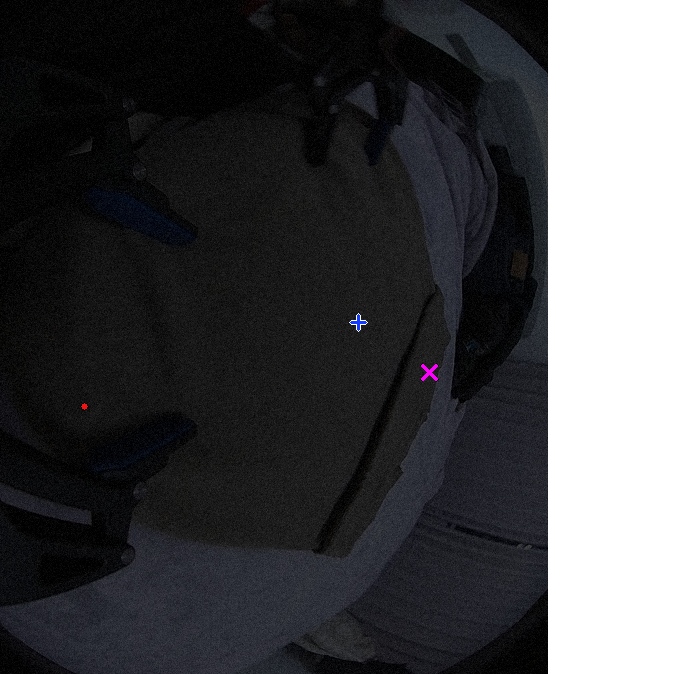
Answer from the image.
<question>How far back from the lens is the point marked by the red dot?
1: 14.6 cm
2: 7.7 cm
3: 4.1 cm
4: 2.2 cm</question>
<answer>2</answer>
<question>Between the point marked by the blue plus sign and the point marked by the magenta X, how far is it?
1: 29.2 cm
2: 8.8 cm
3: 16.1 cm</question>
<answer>1</answer>
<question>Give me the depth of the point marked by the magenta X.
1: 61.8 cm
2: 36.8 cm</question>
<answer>2</answer>
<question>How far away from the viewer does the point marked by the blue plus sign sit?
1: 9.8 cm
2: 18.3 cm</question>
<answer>2</answer>
